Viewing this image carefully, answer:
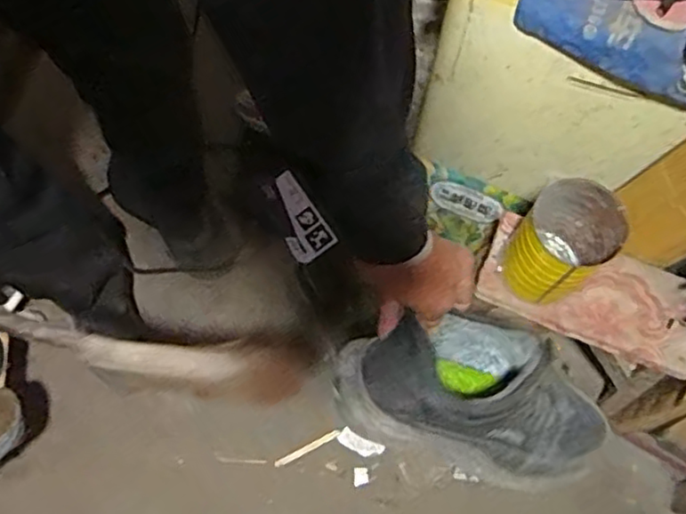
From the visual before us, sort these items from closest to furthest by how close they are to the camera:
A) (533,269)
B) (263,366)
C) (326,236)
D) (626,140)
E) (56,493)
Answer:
(326,236) < (263,366) < (533,269) < (626,140) < (56,493)

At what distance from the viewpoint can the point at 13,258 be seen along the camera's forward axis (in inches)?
34.24

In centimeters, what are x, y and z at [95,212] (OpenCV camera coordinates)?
(-44.8, -8.0, 116.9)

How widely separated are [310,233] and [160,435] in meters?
0.714

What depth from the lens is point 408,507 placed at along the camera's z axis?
1024 mm

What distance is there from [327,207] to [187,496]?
723 millimetres

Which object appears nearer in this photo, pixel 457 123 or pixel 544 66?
pixel 544 66

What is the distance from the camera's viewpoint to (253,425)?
1.039m

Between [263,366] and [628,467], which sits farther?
[628,467]

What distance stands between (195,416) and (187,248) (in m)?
0.284

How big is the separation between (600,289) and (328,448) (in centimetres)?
49.2

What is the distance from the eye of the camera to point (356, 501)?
3.328ft

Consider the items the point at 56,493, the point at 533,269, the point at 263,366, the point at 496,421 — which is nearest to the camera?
the point at 496,421

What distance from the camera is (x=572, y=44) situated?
662mm

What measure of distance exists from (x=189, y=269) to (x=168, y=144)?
0.722ft

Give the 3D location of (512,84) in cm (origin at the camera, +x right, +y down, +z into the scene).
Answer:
(20.3, -20.7, 76.3)

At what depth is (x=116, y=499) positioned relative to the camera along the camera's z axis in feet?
3.292

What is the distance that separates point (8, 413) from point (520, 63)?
2.637 ft

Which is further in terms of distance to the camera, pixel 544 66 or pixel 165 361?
pixel 544 66

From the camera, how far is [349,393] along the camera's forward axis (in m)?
0.558

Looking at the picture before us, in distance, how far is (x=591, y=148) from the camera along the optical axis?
0.854 m

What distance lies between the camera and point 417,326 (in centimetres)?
52.1

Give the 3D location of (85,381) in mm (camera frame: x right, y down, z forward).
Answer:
(-412, 200, 1042)
